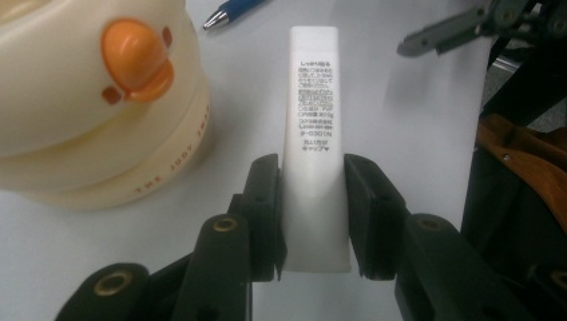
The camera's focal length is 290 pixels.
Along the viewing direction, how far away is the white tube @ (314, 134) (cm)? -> 9.7 cm
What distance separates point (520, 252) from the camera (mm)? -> 225 mm
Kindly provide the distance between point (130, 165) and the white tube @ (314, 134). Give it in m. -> 0.074 m
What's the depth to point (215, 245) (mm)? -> 64 mm
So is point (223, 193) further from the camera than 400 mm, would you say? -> no
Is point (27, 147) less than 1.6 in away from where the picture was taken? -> no
